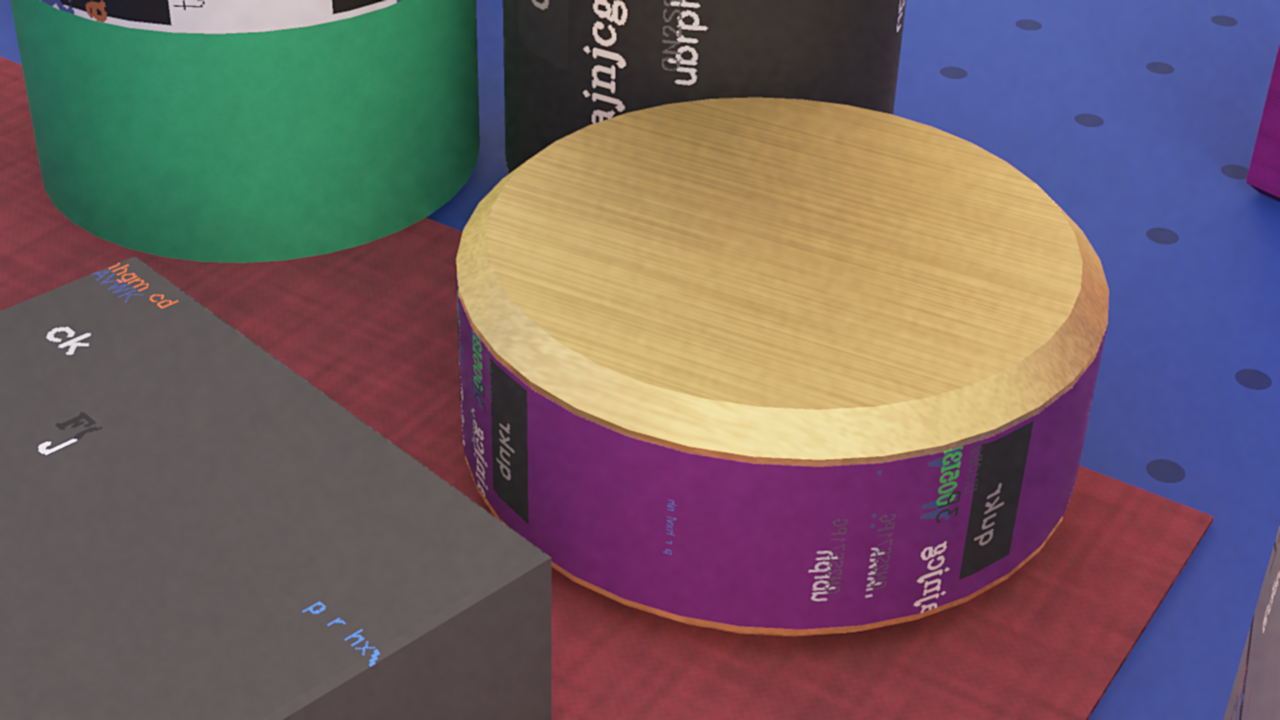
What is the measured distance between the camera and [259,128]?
28.7 cm

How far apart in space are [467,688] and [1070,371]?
82 mm

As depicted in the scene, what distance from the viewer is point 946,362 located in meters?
0.221

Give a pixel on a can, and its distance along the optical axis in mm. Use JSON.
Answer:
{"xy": [777, 363], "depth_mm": 220}

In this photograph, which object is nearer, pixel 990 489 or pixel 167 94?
pixel 990 489

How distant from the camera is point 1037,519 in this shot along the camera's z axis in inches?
9.27

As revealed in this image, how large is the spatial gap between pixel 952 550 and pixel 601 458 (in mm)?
44

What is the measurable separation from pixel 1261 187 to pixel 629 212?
5.33 inches

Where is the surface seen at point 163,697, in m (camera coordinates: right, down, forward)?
(-0.047, 0.033, 0.184)

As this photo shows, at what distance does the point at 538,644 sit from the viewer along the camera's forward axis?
0.210 meters

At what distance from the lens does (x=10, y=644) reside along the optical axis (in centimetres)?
19.0

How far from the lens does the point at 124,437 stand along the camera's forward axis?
21.8 centimetres

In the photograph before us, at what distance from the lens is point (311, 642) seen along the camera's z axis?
0.191 m

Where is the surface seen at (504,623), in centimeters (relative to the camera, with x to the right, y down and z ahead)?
(-1.5, 2.9, 20.3)

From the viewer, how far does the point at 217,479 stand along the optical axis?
21.2 centimetres

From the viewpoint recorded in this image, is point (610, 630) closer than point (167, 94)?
Yes

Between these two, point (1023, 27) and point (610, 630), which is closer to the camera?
point (610, 630)

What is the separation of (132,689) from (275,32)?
0.124 meters
